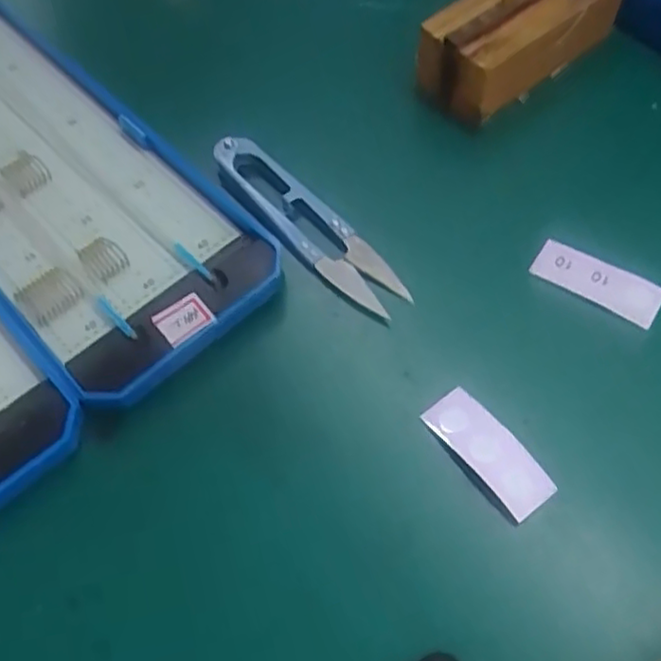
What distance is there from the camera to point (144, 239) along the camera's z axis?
0.266 m

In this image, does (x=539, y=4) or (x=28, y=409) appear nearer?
(x=28, y=409)

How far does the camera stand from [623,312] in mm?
249

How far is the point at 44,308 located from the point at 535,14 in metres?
0.228

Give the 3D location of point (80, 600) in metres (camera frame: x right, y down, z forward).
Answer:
(-0.075, 0.081, 0.207)

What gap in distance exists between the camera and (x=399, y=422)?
0.752ft

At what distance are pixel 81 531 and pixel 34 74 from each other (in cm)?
22.4

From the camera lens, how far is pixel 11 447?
0.727ft

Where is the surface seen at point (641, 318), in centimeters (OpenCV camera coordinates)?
(11.1, -0.4, 24.6)

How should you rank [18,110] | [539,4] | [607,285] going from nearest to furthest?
1. [607,285]
2. [539,4]
3. [18,110]

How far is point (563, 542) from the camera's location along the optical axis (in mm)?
213

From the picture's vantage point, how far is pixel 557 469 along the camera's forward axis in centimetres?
22.3

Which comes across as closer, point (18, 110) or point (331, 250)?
point (331, 250)

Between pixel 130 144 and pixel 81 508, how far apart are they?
6.14 inches

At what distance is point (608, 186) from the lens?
0.933 ft

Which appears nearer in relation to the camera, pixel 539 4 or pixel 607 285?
pixel 607 285

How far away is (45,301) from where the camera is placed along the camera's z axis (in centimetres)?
25.2

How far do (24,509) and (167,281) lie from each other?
0.298ft

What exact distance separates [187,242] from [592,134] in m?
0.175

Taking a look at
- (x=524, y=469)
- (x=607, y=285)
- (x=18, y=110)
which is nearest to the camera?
(x=524, y=469)

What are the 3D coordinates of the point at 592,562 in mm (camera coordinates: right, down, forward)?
(80, 71, 210)

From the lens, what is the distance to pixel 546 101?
301 mm

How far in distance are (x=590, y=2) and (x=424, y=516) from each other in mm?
222
